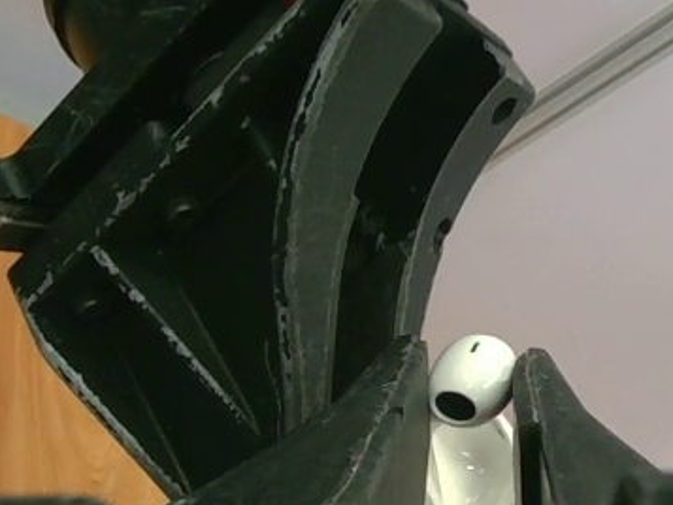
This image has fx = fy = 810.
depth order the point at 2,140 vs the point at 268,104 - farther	the point at 2,140
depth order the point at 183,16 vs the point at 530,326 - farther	the point at 530,326
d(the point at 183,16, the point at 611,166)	68.9cm
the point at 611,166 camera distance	77.3cm
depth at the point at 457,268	86.5cm
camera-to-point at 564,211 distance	79.3cm
